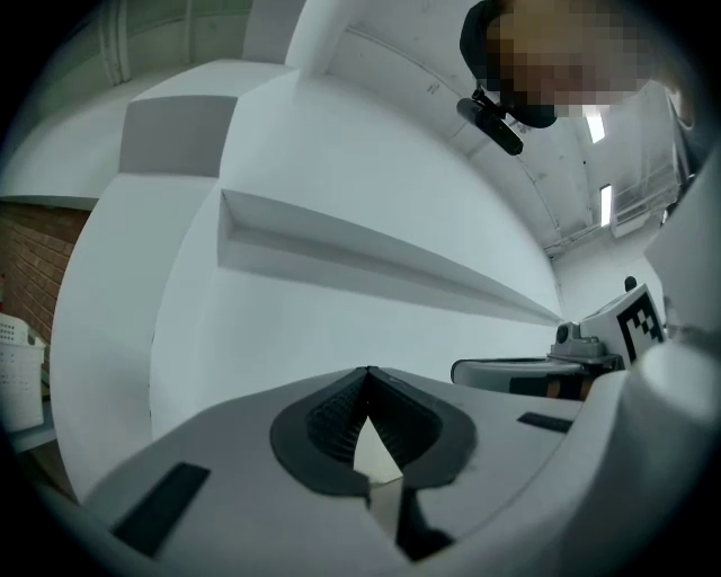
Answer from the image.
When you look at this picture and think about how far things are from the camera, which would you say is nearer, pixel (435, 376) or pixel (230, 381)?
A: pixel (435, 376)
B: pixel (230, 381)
B
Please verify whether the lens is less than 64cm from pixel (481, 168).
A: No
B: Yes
A
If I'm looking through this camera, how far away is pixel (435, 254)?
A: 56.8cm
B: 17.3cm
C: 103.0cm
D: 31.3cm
A
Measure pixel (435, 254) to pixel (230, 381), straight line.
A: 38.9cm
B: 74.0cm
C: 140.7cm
B
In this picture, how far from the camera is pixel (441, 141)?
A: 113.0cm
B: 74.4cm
A
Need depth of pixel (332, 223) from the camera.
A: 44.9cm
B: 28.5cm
A
